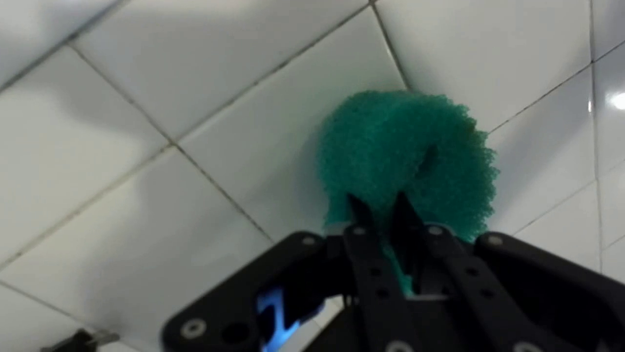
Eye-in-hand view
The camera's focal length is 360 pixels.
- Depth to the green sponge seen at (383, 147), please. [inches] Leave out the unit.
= 6.1
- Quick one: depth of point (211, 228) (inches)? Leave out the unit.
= 7.9
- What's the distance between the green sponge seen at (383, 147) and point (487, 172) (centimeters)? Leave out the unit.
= 6.0
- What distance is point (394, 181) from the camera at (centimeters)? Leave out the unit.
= 16.2
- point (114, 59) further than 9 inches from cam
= Nope
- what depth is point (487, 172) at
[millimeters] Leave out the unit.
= 176
